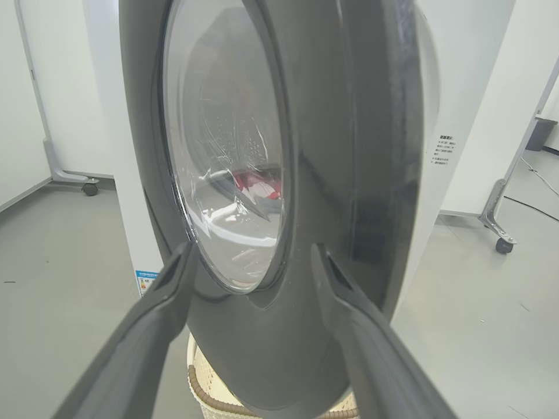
In this image, the depth of the point at [521, 338] is roughly 71 cm.
Seen from the camera, the point at [96, 189] lies at a depth of 118 cm.
The straight-line distance between the point at [446, 61] and the point at [96, 189] is 128 cm.
The depth of the point at [446, 61] is 40 cm.
